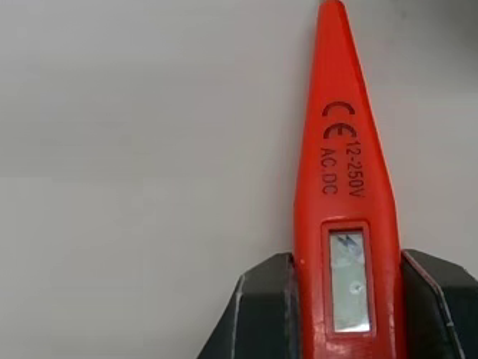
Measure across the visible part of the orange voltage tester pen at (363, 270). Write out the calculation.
Physical span ≈ 1.7 cm
Edges: (294, 273), (401, 269)
Span in the image = √((401 − 294)² + (273 − 269)²) = 107 px
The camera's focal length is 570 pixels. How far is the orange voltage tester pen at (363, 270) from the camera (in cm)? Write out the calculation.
Distance from the camera = focal length × physical span ÷ span in the image = 570 × 1.7 ÷ 107 = 9.1 cm
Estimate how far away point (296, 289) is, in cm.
8.6
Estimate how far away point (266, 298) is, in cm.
7.6
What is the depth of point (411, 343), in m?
0.08
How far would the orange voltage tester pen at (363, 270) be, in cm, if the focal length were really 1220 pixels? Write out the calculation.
Distance from the camera = focal length × physical span ÷ span in the image = 1220 × 1.7 ÷ 107 = 19.4 cm
